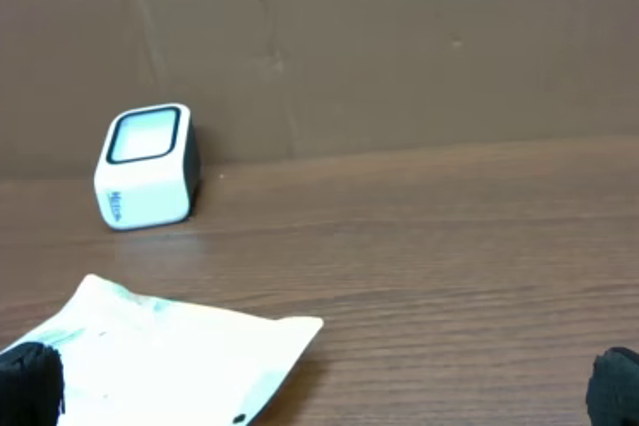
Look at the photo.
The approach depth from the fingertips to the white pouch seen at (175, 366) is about 18.0 centimeters.
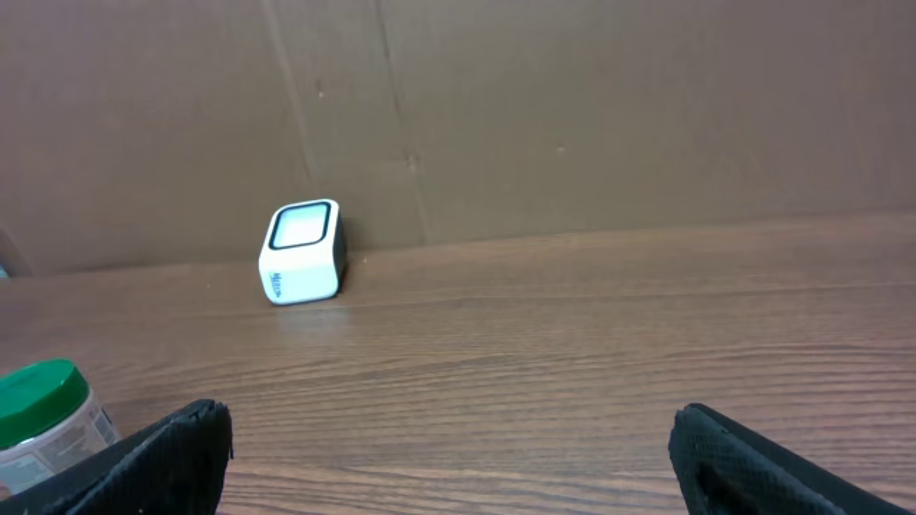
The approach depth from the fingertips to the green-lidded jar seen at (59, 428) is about 16.7 centimeters.
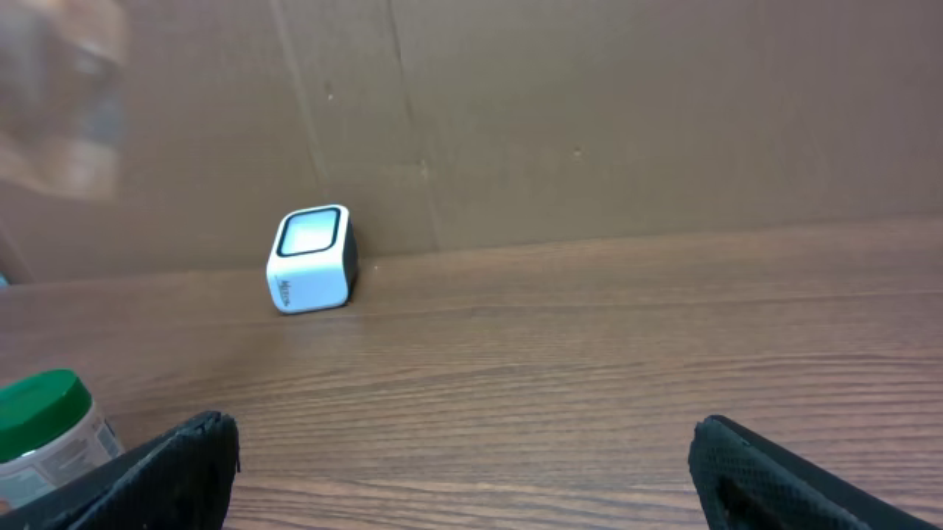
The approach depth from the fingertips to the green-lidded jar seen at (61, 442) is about 16.6 centimeters.
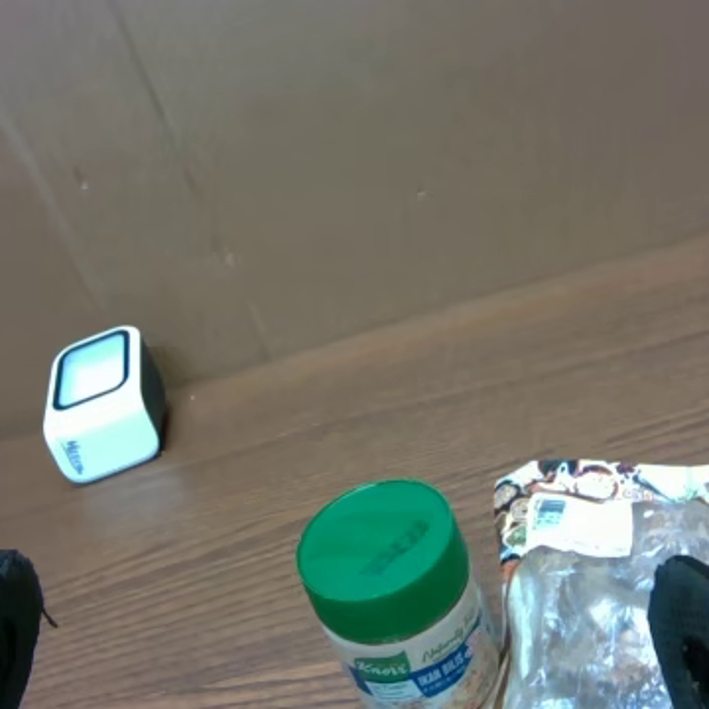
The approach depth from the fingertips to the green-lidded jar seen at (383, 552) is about 11.6 centimeters.
